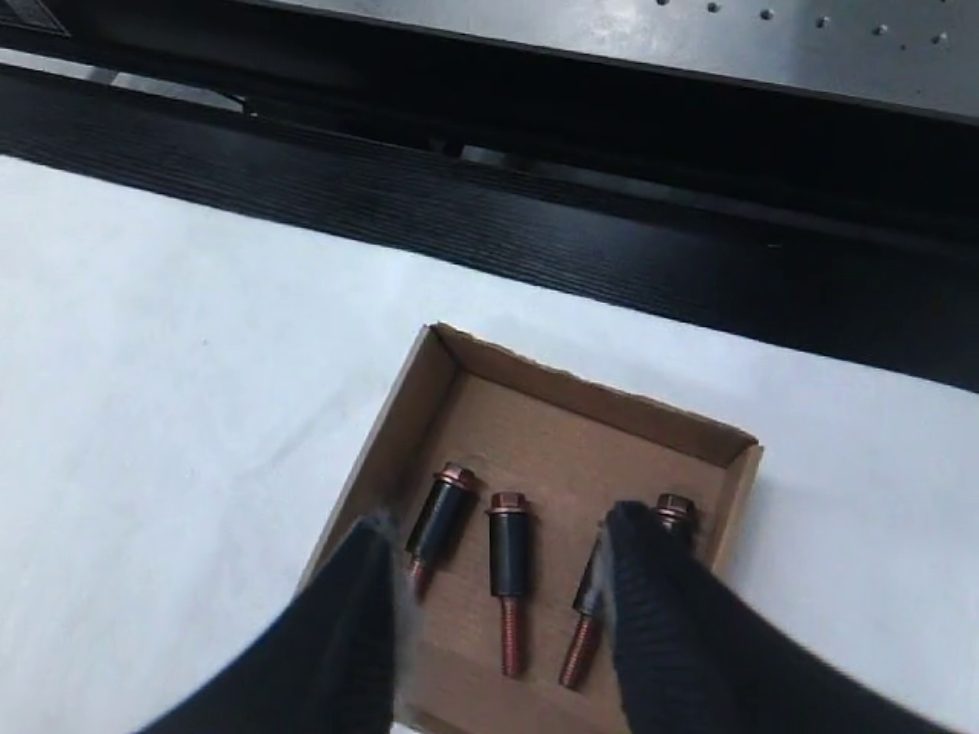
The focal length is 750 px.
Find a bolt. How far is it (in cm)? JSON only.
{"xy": [508, 511], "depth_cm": 35.5}
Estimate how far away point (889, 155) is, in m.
0.381
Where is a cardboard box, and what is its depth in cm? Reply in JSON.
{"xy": [562, 439], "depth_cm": 37.6}
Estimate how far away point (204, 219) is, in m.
0.472
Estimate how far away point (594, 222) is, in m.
0.429
